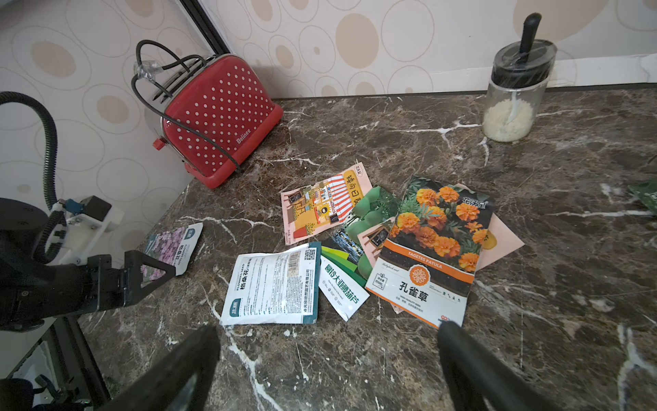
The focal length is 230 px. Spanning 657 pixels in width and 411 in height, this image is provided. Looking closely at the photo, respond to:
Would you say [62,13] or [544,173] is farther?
[62,13]

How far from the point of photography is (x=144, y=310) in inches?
17.58

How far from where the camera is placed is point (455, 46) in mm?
436

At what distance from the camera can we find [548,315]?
0.761ft

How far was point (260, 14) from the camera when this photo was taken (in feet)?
1.876

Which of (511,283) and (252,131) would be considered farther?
(252,131)

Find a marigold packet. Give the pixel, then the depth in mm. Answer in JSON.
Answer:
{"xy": [437, 249], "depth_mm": 296}

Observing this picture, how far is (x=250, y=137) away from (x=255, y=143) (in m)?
0.017

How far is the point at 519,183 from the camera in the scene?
1.027ft

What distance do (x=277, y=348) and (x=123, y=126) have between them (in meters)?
0.620

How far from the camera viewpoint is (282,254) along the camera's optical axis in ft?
1.270

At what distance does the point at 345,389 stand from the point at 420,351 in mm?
94

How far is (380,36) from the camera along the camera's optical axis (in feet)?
1.590

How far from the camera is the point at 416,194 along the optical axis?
1.105ft

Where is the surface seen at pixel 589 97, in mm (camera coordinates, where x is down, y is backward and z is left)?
(-149, -343, -392)

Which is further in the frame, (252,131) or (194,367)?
(252,131)

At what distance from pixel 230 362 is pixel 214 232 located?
247 millimetres

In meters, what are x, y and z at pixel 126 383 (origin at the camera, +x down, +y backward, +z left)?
(0.273, -0.375, 0.329)
